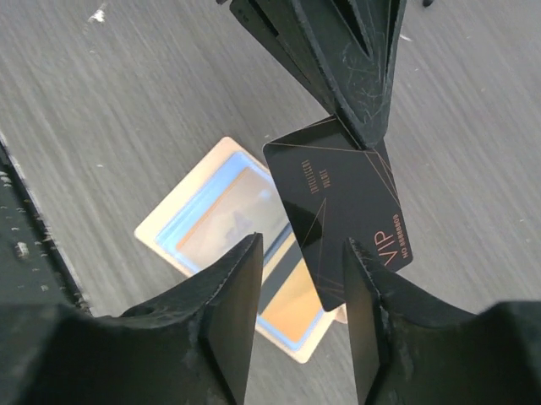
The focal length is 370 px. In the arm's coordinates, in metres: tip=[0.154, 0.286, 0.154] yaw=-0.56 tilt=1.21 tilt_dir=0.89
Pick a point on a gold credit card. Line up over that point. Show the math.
Gold credit card: pixel (223, 204)
Going straight down, the gripper lands at: (292, 249)
Gap right in the picture ~ -0.023 m
Gap up in the picture ~ 0.055 m
Picture right, in the arm's axes = (cos(yaw), sin(yaw)) = (cos(-0.56), sin(-0.56)) = (0.847, -0.531)
Picture up, in the arm's axes = (-sin(yaw), cos(yaw)) = (0.531, 0.847)
Move = gap right * picture right + gap up * picture up = -0.023 * (0.847, -0.531) + 0.055 * (0.531, 0.847) = (0.010, 0.059) m
New position = tip + move = (0.154, 0.286) + (0.010, 0.059) = (0.164, 0.345) m
Distance to move = sqrt(0.010**2 + 0.059**2) = 0.060 m
Lined up before moving (within 0.02 m)? 0.060 >= 0.02, so no
